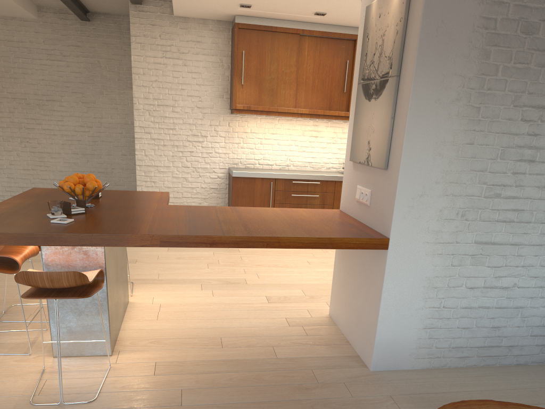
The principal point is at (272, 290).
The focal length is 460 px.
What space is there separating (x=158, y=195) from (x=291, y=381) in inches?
78.5

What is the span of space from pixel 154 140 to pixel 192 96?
0.81 meters

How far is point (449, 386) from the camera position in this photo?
9.87 feet

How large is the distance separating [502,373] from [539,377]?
0.24 meters

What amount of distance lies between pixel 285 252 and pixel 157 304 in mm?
2321

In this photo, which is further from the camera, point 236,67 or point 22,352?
point 236,67

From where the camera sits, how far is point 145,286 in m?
4.48

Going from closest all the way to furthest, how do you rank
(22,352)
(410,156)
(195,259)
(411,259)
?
(410,156)
(411,259)
(22,352)
(195,259)

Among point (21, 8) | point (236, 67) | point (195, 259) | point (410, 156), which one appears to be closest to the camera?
point (410, 156)

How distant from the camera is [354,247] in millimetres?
2815

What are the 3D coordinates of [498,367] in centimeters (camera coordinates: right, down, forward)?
(160, 54, 329)

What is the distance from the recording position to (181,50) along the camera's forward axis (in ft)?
20.5

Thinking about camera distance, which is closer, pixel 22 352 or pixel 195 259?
pixel 22 352

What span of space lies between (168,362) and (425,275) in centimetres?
177

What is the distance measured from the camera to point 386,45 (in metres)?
2.81

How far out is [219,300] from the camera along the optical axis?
4230 mm

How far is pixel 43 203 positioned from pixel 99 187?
1.47ft

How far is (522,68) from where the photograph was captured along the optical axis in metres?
2.62

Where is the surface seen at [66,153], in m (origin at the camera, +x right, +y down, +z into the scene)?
(-3.48, -2.33, 7.83)

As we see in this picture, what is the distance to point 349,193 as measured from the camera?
3522mm

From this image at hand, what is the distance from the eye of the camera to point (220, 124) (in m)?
6.65

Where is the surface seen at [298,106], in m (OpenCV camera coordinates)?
(0.35, -2.54, 6.38)

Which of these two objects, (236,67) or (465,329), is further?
(236,67)
